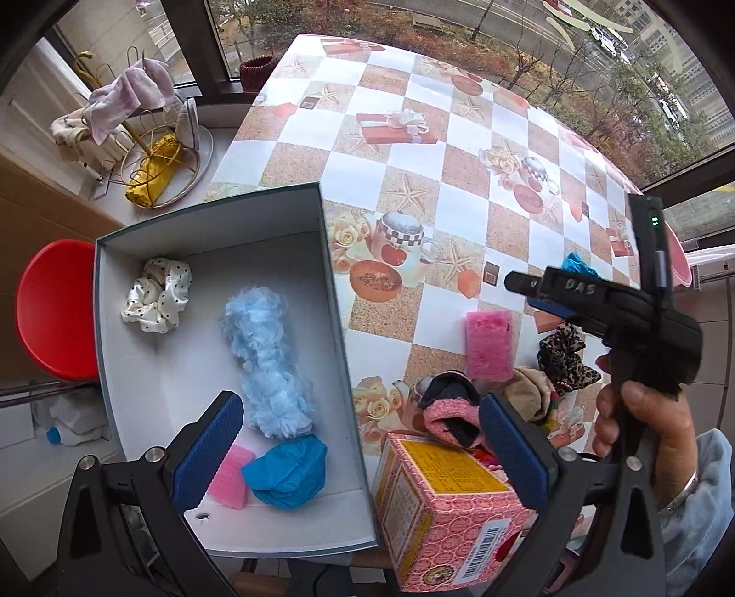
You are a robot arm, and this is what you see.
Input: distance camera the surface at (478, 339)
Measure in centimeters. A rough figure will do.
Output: It's 27 cm away.
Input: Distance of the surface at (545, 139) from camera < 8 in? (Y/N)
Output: N
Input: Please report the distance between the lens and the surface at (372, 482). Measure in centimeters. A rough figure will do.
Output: Somewhere near 27 cm.
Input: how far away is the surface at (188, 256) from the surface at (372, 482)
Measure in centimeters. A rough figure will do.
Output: 32 cm
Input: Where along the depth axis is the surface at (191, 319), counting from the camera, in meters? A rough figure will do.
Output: The depth is 0.25 m.
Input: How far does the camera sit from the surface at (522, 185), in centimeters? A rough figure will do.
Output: 31 cm from the camera.
